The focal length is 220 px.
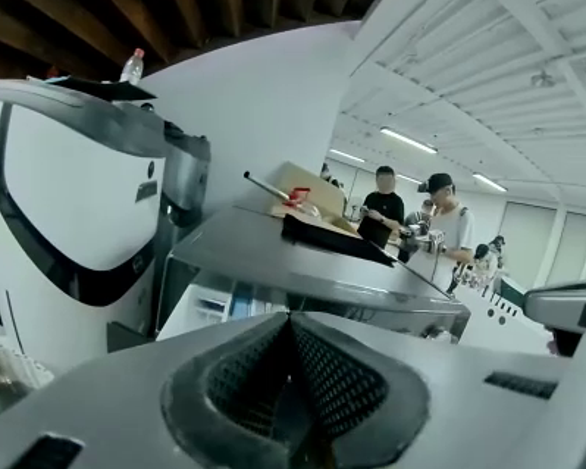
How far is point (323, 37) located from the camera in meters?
1.332

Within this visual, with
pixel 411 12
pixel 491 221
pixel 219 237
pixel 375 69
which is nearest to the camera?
pixel 219 237

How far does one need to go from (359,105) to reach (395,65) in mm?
1225

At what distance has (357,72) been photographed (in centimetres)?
217.0

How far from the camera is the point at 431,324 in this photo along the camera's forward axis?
367mm

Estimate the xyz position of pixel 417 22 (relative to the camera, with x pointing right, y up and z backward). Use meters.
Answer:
(1.017, 1.624, -1.146)

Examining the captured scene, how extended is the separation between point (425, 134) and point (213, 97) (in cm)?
354.1

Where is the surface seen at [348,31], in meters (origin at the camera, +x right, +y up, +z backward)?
(0.479, 1.639, -1.345)

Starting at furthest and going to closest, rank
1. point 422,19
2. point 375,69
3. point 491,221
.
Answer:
point 491,221, point 375,69, point 422,19

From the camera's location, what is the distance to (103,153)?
0.354 metres

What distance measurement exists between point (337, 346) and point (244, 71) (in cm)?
178.8

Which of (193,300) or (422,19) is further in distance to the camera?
(422,19)

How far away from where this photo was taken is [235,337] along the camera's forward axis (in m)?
0.081

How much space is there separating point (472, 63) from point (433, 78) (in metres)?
0.495

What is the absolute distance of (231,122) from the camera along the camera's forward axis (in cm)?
145.0

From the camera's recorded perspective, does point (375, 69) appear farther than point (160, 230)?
Yes

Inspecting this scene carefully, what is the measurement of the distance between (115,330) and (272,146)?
1.607m

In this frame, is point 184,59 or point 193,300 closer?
point 193,300

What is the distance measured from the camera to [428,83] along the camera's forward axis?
1.958 m

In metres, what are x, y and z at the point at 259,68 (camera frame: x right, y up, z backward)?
(-0.244, 1.211, -1.341)

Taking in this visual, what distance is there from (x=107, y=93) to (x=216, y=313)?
60.6 centimetres

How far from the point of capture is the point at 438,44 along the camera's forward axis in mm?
1338

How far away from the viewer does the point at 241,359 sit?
0.243 feet
